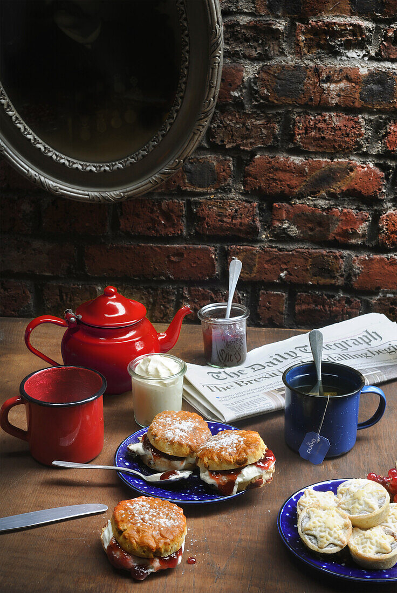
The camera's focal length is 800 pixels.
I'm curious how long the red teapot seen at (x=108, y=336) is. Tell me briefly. Approximately 7.7 inches.
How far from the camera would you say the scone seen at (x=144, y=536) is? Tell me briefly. Somewhere near 28.5 inches.
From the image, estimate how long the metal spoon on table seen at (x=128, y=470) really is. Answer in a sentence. It's about 5.5 inches long.
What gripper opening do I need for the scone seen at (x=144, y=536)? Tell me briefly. roughly 3.1 inches
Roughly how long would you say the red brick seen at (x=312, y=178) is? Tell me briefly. Best guess, 8.4 inches.
